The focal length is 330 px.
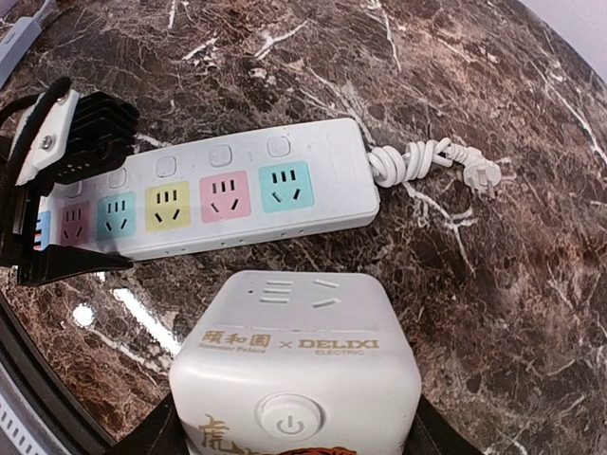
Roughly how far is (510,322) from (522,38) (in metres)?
0.341

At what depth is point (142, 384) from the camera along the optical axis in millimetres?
222

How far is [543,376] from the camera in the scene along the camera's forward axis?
0.727 ft

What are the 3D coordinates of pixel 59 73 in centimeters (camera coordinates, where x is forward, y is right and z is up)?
(27.6, -27.0, 17.7)

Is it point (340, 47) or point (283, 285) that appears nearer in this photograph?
point (283, 285)

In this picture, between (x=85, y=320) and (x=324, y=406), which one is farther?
(x=85, y=320)

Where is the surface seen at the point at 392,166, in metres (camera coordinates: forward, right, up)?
(0.226, 0.071, 0.045)

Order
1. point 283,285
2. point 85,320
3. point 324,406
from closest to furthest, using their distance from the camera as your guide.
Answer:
point 324,406 < point 283,285 < point 85,320

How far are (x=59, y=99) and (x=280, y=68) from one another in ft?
0.665

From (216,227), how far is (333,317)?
0.147 meters

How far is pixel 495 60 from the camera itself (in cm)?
28.1

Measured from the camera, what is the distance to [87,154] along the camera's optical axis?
120mm

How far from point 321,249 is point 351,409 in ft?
0.603

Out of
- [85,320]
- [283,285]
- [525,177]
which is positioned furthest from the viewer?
[525,177]

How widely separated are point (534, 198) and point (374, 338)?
28.4 centimetres

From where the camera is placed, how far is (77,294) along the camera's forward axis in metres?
0.234

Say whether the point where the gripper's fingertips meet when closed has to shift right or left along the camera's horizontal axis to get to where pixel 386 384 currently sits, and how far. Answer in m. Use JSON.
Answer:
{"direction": "right", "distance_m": 0.019}

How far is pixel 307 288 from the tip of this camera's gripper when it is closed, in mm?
34

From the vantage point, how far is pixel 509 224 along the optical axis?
24.7 cm

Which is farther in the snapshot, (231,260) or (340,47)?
(340,47)

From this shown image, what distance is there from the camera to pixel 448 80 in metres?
0.273

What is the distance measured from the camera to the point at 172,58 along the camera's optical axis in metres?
0.275

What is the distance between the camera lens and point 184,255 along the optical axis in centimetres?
24.1

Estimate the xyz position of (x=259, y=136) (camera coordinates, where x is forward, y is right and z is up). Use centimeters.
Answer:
(22.6, -2.5, 6.5)

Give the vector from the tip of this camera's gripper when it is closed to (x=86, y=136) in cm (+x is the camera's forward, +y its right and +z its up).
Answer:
(2.4, -9.0, 9.1)

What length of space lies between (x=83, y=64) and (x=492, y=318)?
0.478 metres

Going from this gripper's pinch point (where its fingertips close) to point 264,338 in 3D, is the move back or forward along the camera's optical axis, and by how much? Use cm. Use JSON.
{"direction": "back", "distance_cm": 2.4}
